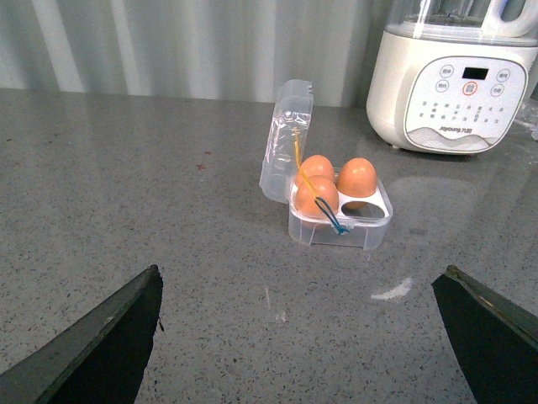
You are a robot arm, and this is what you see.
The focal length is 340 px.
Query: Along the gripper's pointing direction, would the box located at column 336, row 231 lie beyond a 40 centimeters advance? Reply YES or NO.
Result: NO
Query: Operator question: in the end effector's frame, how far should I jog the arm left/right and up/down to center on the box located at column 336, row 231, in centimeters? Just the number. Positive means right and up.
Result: 5.4, -10.3
